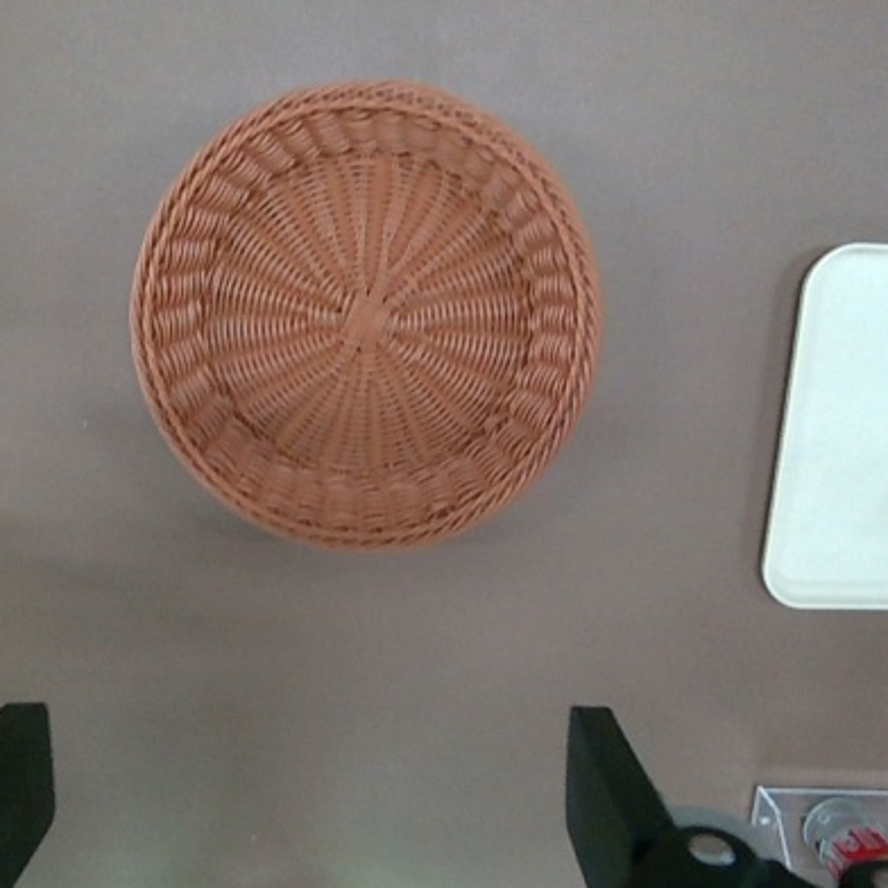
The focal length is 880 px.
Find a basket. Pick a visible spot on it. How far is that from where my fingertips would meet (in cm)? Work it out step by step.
Where the fingertips would meet: at (316, 719), depth ≈ 16.3 cm
Basket: at (363, 302), depth ≈ 58.5 cm
Forward = object depth − fingertip depth = 58.5 − 16.3 = 42.2 cm
Right of the fingertips ≈ 0.0 cm
Down from the fingertips ≈ -14.2 cm
Total distance = √(forward² + right² + down²) = √(42.2² + 0.0² + (-14.2)²) = 44.5 cm
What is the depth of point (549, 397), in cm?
57.6
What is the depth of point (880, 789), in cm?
70.1
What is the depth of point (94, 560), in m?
0.641
